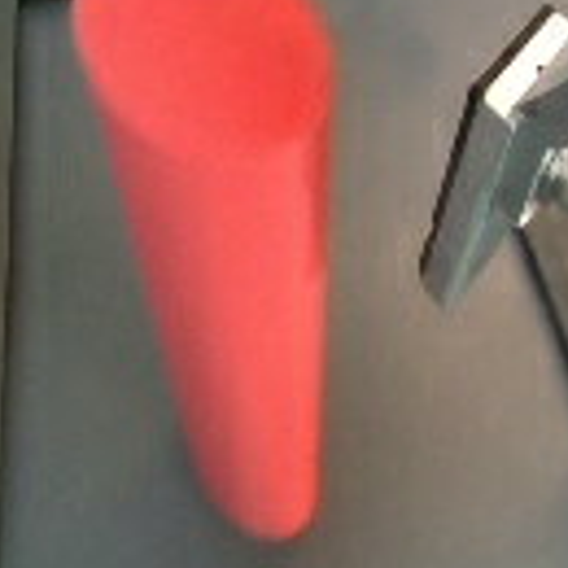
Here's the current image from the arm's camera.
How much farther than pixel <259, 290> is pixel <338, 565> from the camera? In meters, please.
Around 0.099 meters
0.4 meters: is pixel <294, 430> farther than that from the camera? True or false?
False
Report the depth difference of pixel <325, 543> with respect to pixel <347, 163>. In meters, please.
Around -0.064 meters
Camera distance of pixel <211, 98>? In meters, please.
Around 0.112 meters
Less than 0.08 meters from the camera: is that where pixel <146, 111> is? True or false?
False
